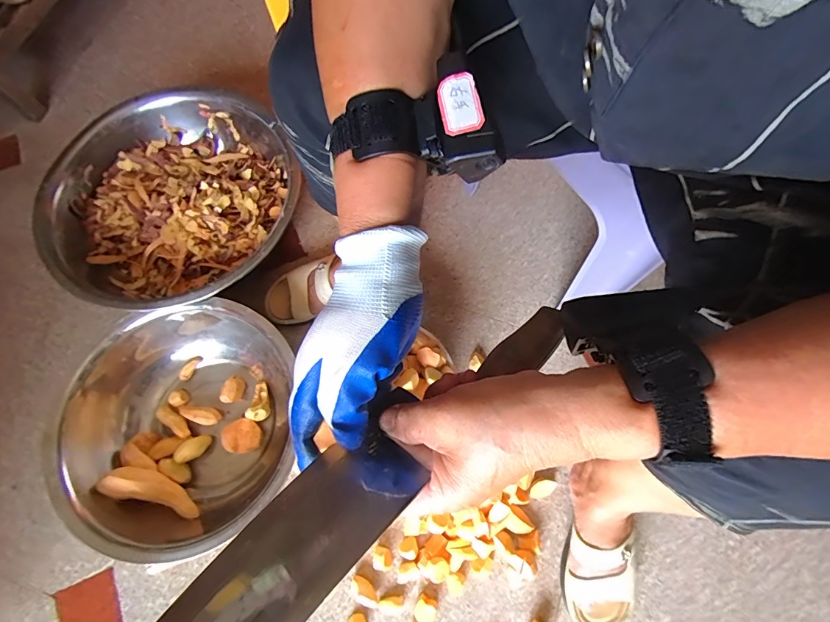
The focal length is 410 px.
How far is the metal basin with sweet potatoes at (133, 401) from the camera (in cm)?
60.5
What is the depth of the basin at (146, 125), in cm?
71.0
